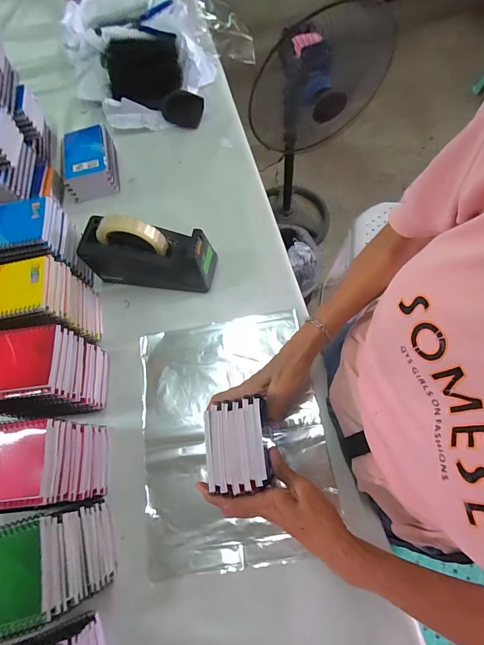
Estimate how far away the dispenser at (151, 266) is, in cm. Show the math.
Edge pixels: (78, 246), (216, 265)
Real size ≈ 22.8 cm
Apparent size = √((216 − 78)² + (265 − 246)²) = 139 px
Focal length ≈ 330 px
Distance = focal length × real size / apparent size = 330 × 22.8 / 139 = 54.1 cm
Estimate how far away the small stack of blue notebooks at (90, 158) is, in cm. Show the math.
Edge pixels: (91, 126), (91, 200)
Real size ≈ 14.9 cm
Apparent size = 200 − 126 = 74 px
Distance = focal length × real size / apparent size = 330 × 14.9 / 74 = 66.4 cm
